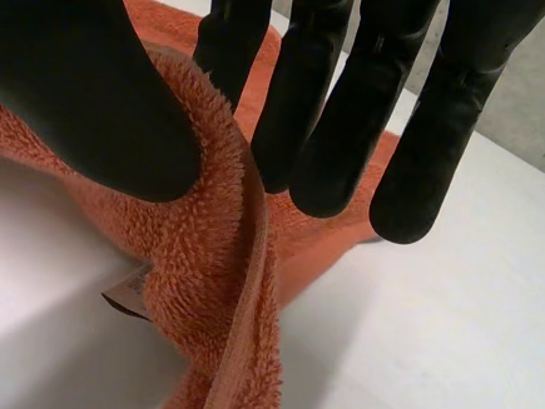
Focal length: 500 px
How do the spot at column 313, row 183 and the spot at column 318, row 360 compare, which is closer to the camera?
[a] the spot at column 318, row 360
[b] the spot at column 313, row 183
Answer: [b]
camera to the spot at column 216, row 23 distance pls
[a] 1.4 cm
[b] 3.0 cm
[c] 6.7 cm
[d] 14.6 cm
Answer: [d]
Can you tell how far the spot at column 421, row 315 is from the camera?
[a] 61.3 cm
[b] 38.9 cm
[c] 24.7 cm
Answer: [c]
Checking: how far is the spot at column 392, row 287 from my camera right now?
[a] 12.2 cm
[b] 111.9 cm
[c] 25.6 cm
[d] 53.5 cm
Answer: [c]
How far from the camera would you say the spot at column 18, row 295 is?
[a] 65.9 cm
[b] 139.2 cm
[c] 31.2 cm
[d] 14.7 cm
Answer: [d]
